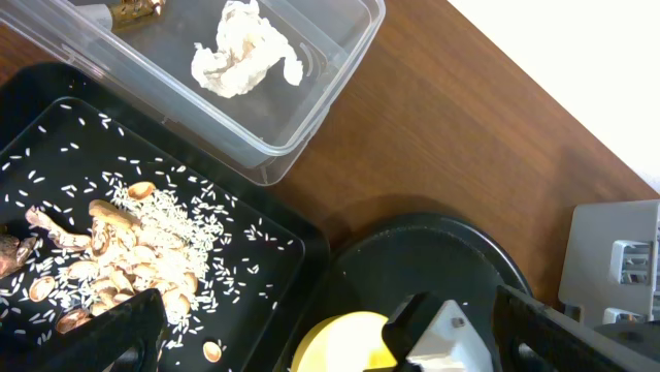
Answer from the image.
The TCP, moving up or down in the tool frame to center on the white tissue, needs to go 5 centimetres up.
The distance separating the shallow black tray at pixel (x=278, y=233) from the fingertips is 23 centimetres.
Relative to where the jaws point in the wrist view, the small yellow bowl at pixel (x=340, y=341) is 18 centimetres down.
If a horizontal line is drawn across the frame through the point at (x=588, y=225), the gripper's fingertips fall below it.
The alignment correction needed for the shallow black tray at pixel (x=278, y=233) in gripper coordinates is 5 centimetres to the left and 11 centimetres down.
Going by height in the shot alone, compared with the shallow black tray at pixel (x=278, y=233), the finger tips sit lower.
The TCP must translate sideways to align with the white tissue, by 8 centimetres to the left.
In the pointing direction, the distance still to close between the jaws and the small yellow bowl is 13 centimetres.
